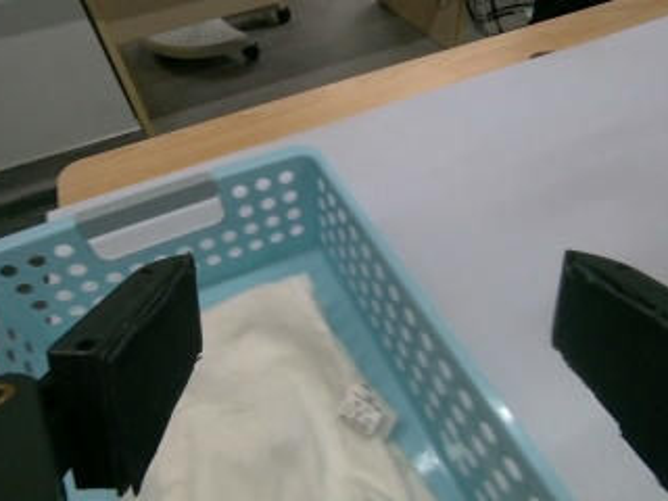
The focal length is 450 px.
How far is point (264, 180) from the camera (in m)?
0.280
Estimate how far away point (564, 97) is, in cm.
43.8
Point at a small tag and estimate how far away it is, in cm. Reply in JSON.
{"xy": [368, 408], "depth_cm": 22.3}
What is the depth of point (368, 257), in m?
0.245
